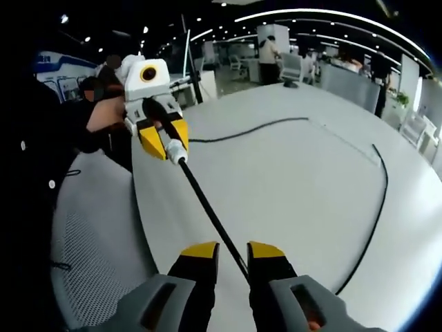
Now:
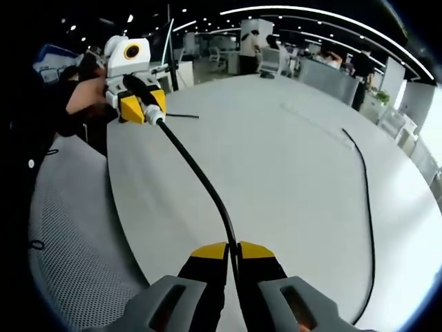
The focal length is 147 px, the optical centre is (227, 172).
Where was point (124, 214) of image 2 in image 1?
[151, 233]
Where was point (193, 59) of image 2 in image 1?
[214, 69]
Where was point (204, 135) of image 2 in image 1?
[231, 154]
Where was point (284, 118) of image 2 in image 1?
[311, 133]
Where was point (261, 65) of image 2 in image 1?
[282, 72]
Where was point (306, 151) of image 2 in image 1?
[334, 170]
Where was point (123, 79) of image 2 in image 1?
[142, 104]
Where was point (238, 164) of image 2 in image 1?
[267, 187]
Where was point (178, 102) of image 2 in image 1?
[203, 118]
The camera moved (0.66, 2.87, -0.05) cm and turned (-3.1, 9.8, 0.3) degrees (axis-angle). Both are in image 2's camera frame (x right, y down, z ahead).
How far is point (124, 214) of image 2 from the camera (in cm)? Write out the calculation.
Same point in image 1: (151, 233)
Lens distortion: too large to triangulate
Depth by eye ≈ 21.3 cm
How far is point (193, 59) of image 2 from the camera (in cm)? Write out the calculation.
Same point in image 1: (214, 69)
Lens distortion: too large to triangulate
Depth by eye ≈ 403.8 cm
